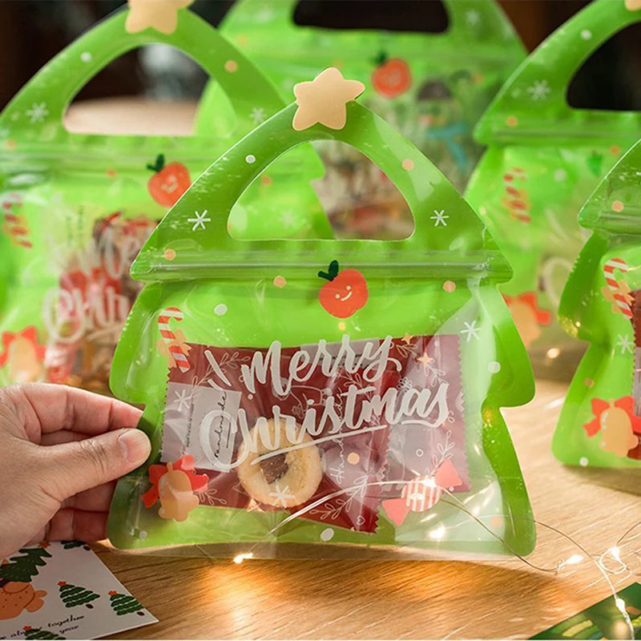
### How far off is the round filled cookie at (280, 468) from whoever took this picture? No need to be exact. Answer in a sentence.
I'd say 30 inches.

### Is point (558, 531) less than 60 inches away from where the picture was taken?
Yes.

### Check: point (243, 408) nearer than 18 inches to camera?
No.

